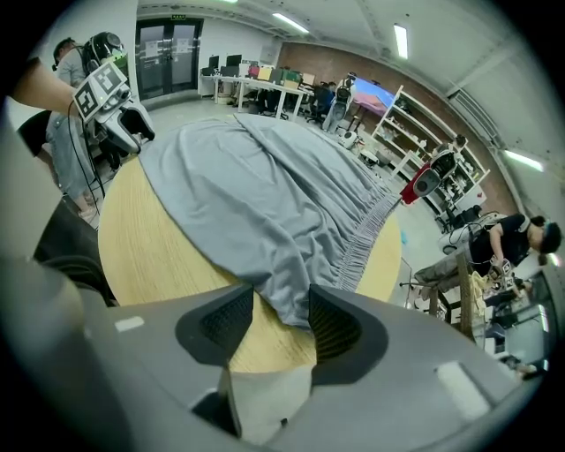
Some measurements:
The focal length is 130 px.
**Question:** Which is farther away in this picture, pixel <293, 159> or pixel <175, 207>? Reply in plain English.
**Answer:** Comparing pixel <175, 207> and pixel <293, 159>, the more distant object is pixel <293, 159>.

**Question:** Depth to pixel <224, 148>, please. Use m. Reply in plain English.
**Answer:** From where the picture was taken, pixel <224, 148> is about 0.217 meters away.

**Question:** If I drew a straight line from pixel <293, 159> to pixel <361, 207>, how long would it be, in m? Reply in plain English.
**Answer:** A straight line from pixel <293, 159> to pixel <361, 207> would be 0.147 meters long.

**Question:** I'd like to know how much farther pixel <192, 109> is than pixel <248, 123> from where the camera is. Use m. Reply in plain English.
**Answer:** Pixel <192, 109> is farther from the camera than pixel <248, 123> by 1.997 meters.

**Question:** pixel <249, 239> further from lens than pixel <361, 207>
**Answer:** No.

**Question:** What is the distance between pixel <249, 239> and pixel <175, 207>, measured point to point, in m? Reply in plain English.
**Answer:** In the real scene, pixel <249, 239> and pixel <175, 207> are separated by 0.100 meters, point to point.

